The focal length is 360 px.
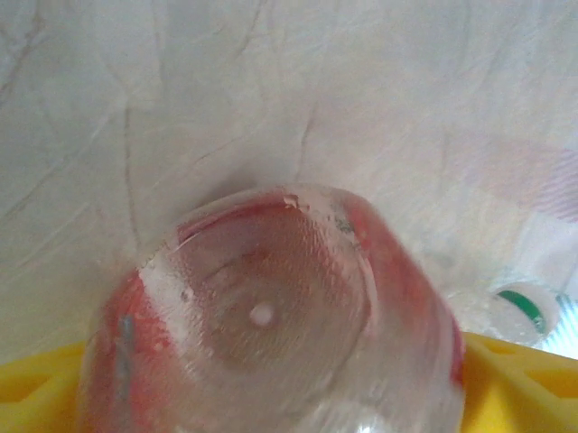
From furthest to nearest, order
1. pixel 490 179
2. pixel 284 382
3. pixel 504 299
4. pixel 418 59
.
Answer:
pixel 504 299
pixel 490 179
pixel 418 59
pixel 284 382

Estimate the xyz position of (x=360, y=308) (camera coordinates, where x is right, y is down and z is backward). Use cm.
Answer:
(1.5, 1.7, -6.8)

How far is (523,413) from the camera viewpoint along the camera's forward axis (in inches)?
2.54

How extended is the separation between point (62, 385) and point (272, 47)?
8.9 centimetres

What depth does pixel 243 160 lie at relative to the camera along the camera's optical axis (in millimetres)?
99

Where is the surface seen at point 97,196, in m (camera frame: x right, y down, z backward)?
(-0.043, -0.005, -0.080)

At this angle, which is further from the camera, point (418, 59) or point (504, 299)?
point (504, 299)

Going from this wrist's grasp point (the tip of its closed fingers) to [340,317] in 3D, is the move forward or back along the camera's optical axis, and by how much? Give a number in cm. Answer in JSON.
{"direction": "back", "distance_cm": 2.5}

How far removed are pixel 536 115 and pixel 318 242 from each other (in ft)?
0.646

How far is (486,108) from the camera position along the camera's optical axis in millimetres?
165

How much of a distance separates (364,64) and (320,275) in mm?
74

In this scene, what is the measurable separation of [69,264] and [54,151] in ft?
0.089

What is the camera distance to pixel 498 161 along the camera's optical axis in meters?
0.195

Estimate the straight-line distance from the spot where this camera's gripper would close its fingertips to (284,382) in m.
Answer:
0.031

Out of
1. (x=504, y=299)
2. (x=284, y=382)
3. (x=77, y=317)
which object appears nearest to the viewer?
(x=284, y=382)

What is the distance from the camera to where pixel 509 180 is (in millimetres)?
214

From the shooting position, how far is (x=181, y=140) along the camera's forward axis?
0.087 m

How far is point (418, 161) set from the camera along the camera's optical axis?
150 millimetres

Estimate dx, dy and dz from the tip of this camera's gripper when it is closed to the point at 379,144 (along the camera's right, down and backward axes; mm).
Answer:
(35, -62, -38)

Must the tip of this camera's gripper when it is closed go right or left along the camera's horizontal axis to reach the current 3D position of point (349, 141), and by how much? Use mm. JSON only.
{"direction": "right", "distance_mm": 21}

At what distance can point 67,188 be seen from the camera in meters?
0.076

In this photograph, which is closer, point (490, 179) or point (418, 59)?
point (418, 59)

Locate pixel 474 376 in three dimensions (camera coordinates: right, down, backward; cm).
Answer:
(4.3, 3.6, -7.9)

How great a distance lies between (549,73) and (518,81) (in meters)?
0.033

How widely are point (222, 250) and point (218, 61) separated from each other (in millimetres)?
45

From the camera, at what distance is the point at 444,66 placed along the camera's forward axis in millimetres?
135

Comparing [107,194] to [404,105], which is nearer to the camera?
[107,194]
